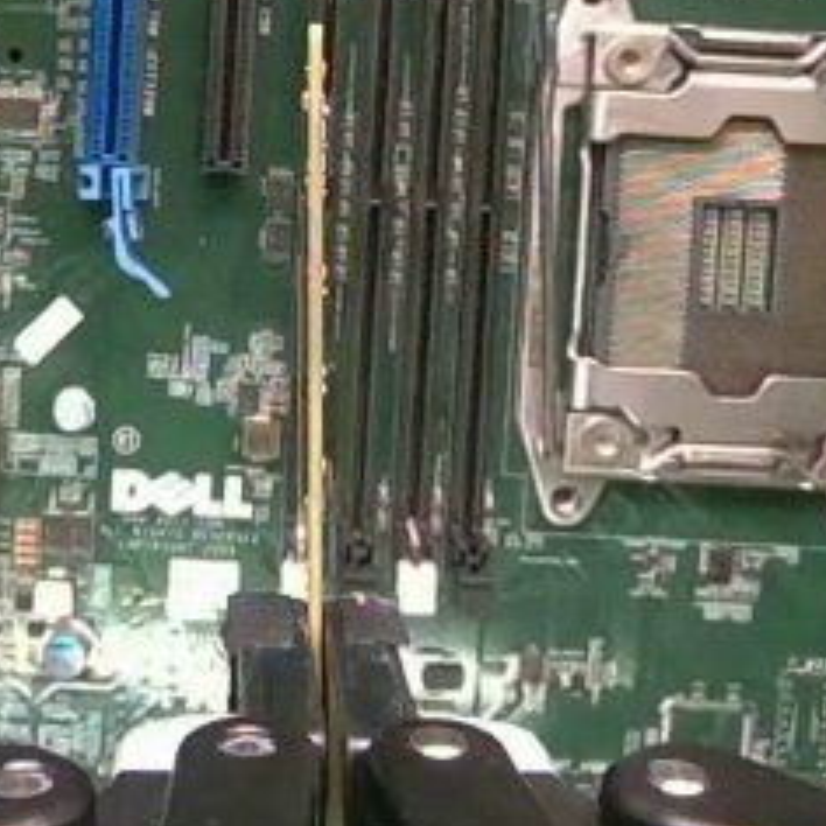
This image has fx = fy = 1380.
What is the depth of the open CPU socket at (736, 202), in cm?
25.2
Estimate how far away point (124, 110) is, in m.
0.250
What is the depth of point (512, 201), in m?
0.256
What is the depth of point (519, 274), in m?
0.256
